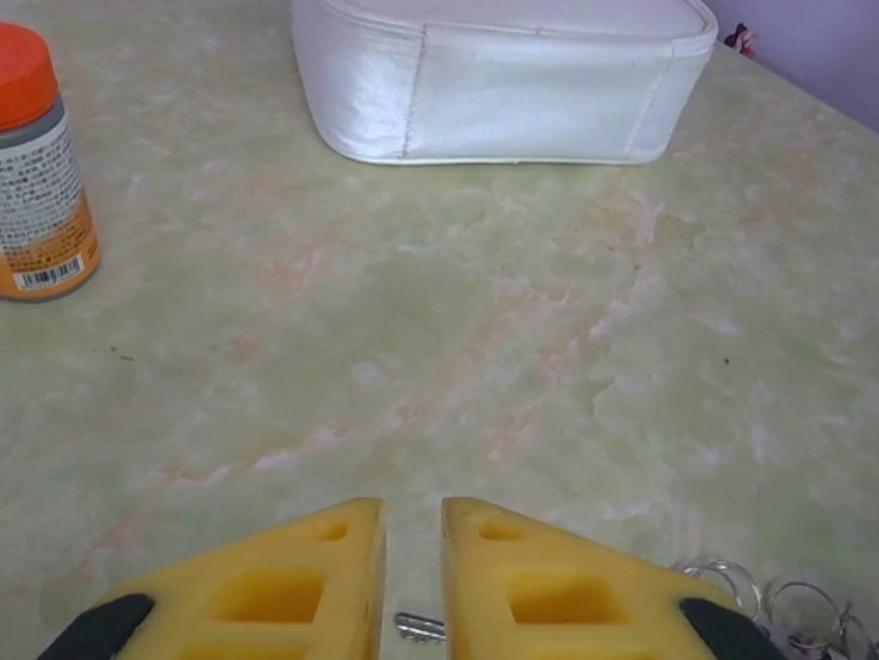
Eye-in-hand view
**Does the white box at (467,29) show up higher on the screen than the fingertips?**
yes

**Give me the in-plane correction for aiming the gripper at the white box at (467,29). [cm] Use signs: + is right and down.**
[+2.6, -1.6]

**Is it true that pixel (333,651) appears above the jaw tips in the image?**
no

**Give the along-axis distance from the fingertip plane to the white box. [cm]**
31.4

